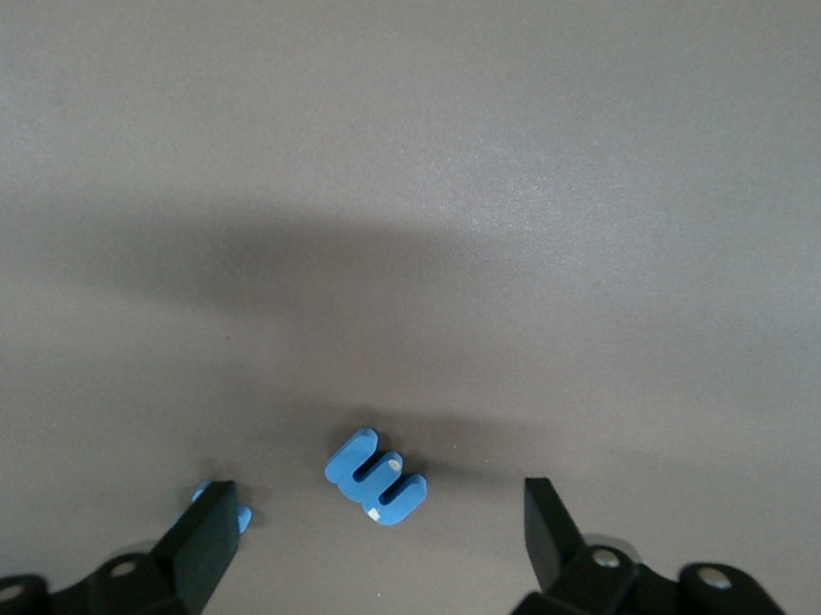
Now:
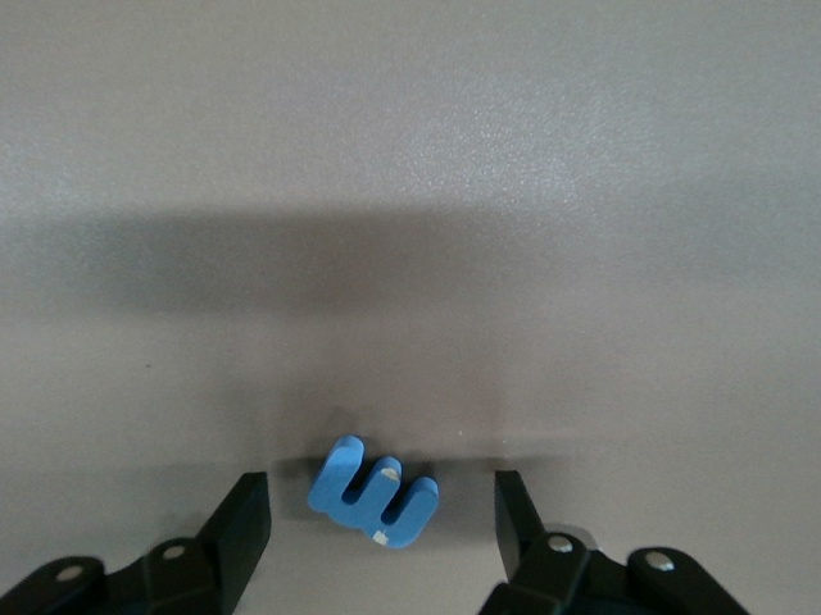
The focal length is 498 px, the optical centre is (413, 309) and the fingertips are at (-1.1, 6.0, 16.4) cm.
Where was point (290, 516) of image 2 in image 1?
[307, 480]
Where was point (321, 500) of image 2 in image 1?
[335, 473]
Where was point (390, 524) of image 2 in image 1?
[384, 505]
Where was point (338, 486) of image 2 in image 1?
[352, 465]
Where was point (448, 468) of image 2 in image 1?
[438, 472]
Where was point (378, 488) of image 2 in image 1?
[382, 474]
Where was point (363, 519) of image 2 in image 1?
[364, 496]
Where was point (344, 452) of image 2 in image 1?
[363, 440]
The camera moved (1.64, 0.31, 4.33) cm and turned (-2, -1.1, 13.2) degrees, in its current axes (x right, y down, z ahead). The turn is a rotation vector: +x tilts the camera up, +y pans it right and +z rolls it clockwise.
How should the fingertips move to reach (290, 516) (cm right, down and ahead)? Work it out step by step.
Same point in image 1: (307, 480)
Lens distortion: small
With the camera's turn undone = (307, 480) rotated by (2, 1.1, -13.2) degrees = (357, 479)
Shift in x = 357 - 290 = 67 px
Pixels from centre = 357 - 413 = -56 px
Depth = (focal length × move right - pixels from centre × move ahead) / shift = (498 × 1.64 - (-56) × 4.33) / 67 = (816.72 - (-242.48)) / 67 = 1059.2 / 67 = 15.8 cm
Right of the camera = (x - centre x) × depth / focal length = (290 - 413) × 15.8 / 498 = -3.9 cm
Down from the camera = (y - centre y) × depth / focal length = (516 - 309) × 15.8 / 498 = 6.6 cm
Offset = (right, down, depth) - fingertips = (-3.9, 6.6, 15.8) - (-1.1, 6.0, 16.4) = (-2.8, 0.6, -0.6) cm
Would the fingertips close on that exact spot? maybe
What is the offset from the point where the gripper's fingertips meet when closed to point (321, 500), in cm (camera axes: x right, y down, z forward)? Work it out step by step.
Same point in image 1: (335, 473)
Lens distortion: small
With the camera's turn undone = (335, 473) rotated by (2, 1.1, -13.2) degrees = (382, 466)
Shift in x = 382 - 321 = 61 px
Pixels from centre = 382 - 413 = -31 px
Depth = (focal length × move right - pixels from centre × move ahead) / shift = (498 × 1.64 - (-31) × 4.33) / 61 = (816.72 - (-134.23)) / 61 = 950.95 / 61 = 15.6 cm
Right of the camera = (x - centre x) × depth / focal length = (321 - 413) × 15.6 / 498 = -2.9 cm
Down from the camera = (y - centre y) × depth / focal length = (500 - 309) × 15.6 / 498 = 6.0 cm
Offset = (right, down, depth) - fingertips = (-2.9, 6.0, 15.6) - (-1.1, 6.0, 16.4) = (-1.8, 0.0, -0.8) cm
Would the fingertips close on that exact spot? yes
